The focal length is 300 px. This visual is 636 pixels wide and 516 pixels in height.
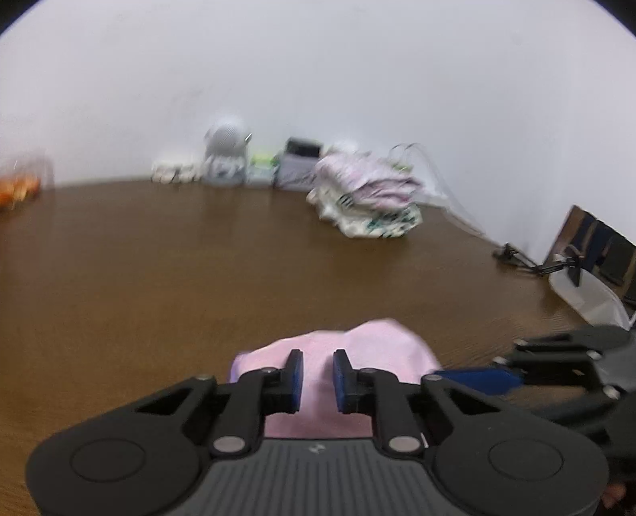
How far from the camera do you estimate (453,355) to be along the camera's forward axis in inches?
9.57

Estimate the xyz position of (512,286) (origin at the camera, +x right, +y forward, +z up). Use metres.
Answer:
(0.314, 0.404, -0.039)

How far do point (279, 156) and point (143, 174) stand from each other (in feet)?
0.978

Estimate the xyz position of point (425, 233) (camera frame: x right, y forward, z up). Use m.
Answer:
(0.194, 0.515, 0.048)

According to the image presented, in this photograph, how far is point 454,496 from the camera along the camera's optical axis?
0.116 feet

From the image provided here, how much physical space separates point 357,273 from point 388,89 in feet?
1.646

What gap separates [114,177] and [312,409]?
636 mm

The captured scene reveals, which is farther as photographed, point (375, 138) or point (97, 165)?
point (375, 138)

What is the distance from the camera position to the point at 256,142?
59.3 centimetres

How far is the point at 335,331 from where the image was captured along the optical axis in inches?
9.66

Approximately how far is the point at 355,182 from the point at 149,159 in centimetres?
44.3

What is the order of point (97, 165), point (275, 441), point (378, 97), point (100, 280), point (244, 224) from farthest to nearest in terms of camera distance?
point (378, 97) > point (97, 165) > point (244, 224) > point (100, 280) > point (275, 441)

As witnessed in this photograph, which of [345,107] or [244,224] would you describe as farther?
[345,107]

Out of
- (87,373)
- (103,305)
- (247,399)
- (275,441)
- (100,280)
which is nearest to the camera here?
(275,441)

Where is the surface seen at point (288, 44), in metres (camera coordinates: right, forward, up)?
(-0.060, 0.496, 0.446)

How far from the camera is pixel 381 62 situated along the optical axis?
55.8 cm

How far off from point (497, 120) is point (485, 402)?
2.995ft

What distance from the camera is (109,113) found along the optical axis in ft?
1.482

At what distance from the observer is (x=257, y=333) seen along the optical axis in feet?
0.738

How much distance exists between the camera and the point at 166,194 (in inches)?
18.14

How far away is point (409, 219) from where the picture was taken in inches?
18.02

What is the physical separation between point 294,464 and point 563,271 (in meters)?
0.702

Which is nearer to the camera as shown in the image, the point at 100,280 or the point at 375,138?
the point at 100,280
